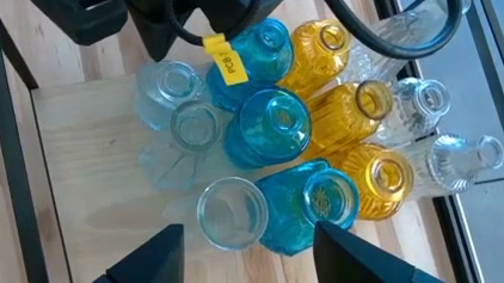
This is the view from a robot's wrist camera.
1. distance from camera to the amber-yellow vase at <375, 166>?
332 millimeters
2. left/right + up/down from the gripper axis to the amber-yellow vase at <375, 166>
128 millimeters right, 56 millimeters down
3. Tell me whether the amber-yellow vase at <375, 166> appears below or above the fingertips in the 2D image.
above
